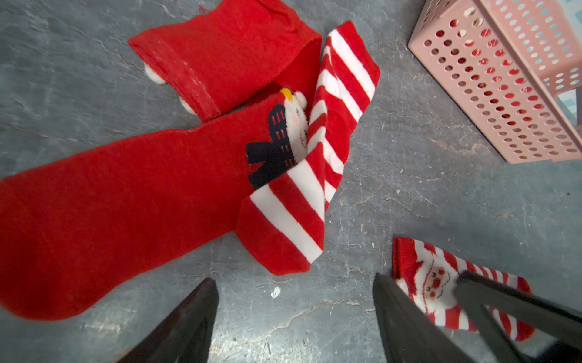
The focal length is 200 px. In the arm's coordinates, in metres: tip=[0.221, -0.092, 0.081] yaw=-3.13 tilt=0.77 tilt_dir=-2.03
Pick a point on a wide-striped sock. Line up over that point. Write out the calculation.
Wide-striped sock: pixel (279, 226)
Spot straight below the gripper: (258, 264)
Error right in the picture ≈ 0.010 m
Error up in the picture ≈ 0.027 m
Picture right, in the arm's axes = (cos(yaw), sin(yaw)) = (cos(-3.13), sin(-3.13)) = (-1.000, -0.012)
Picture up, in the arm's axes = (-sin(yaw), cos(yaw)) = (0.012, -1.000)
Move = error right × picture right + error up × picture up = 0.010 × (-1.000, -0.012) + 0.027 × (0.012, -1.000) = (-0.010, -0.027) m
Target = tip + move = (0.221, -0.092) + (-0.010, -0.027) = (0.211, -0.119) m
Length of the move = √((-0.010)² + (-0.027)²) = 0.029 m
Lined up before moving (within 0.02 m)? 0.029 ≥ 0.02, so no
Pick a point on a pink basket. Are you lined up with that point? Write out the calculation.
Pink basket: pixel (490, 72)
Spot straight below the gripper: (258, 264)
Error right in the picture ≈ 0.267 m
Error up in the picture ≈ 0.197 m
Picture right, in the arm's axes = (cos(yaw), sin(yaw)) = (cos(-3.13), sin(-3.13)) = (-1.000, -0.012)
Picture up, in the arm's axes = (-sin(yaw), cos(yaw)) = (0.012, -1.000)
Move = error right × picture right + error up × picture up = 0.267 × (-1.000, -0.012) + 0.197 × (0.012, -1.000) = (-0.265, -0.200) m
Target = tip + move = (0.221, -0.092) + (-0.265, -0.200) = (-0.044, -0.292) m
Length of the move = √((-0.265)² + (-0.200)²) = 0.332 m
Lined up (within 0.02 m)? 0.332 ≥ 0.02, so no
